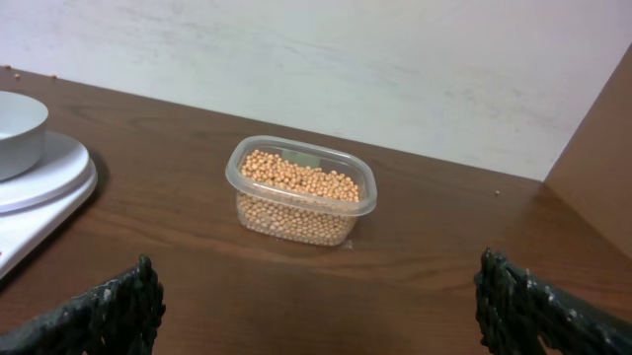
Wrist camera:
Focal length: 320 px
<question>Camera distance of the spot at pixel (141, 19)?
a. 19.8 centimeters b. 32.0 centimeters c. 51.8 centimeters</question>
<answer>c</answer>
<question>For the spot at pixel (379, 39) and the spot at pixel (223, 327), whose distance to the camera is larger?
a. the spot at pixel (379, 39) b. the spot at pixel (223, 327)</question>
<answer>a</answer>
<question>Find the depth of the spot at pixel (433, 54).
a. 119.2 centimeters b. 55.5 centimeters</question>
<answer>b</answer>
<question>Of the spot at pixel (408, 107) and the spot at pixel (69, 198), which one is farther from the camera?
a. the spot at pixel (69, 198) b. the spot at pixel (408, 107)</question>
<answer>b</answer>
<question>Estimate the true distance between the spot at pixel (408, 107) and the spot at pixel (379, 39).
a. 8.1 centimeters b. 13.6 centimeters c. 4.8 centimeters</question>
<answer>b</answer>
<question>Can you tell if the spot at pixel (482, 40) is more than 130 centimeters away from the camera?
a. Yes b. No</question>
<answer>b</answer>
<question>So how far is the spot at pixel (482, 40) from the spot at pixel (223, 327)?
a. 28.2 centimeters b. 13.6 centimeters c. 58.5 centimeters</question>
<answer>c</answer>
